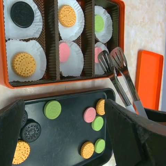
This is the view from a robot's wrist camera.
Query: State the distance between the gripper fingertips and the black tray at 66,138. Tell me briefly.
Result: 27.6 cm from the fingertips.
